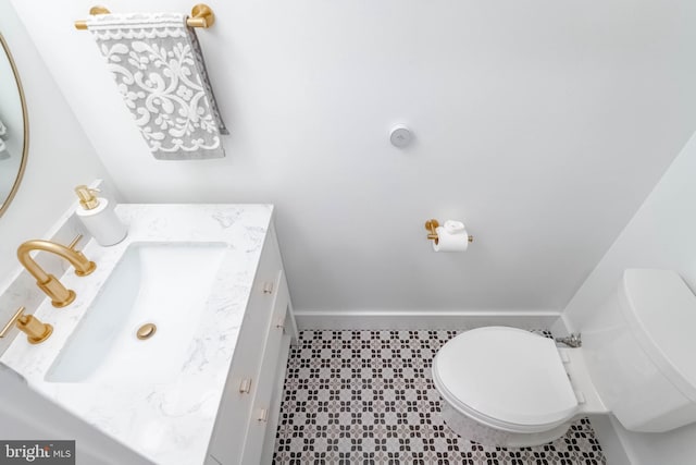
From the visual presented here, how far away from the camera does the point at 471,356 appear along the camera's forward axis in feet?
4.07

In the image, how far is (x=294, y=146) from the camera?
1.08 meters

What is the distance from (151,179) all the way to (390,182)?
0.83 m

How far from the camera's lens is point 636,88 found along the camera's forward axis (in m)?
0.95

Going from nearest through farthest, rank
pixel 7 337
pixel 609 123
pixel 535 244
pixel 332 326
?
pixel 7 337 < pixel 609 123 < pixel 535 244 < pixel 332 326

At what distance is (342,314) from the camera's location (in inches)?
67.1

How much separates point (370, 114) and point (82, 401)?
97cm

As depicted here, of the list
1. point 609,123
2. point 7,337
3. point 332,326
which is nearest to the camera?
point 7,337

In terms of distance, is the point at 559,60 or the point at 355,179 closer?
the point at 559,60

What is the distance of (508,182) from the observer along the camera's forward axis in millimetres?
1174

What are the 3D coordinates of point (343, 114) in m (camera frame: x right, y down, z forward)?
(-0.01, -0.35, 1.01)

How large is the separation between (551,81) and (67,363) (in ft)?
4.69

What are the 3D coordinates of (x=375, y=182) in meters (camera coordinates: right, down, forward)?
(0.10, -0.17, 1.17)

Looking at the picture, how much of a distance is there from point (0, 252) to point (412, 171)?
1.14m

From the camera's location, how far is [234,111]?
1.00m

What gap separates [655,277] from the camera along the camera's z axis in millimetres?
1054

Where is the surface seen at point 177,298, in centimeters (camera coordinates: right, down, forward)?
(-51, 20, 102)

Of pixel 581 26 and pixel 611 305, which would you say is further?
pixel 611 305

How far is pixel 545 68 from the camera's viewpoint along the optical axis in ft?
3.01

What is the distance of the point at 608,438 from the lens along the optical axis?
138cm

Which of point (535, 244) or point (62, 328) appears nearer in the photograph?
point (62, 328)

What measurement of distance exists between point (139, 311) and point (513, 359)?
1.24m

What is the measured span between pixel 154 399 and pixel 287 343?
0.98m
